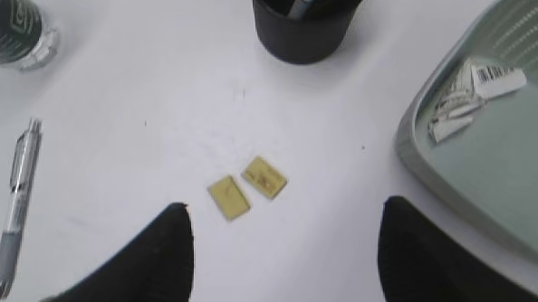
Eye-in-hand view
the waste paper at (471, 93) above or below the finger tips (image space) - above
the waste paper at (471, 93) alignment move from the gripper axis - 15 centimeters to the right and 4 centimeters down
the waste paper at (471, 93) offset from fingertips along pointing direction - 24 centimeters
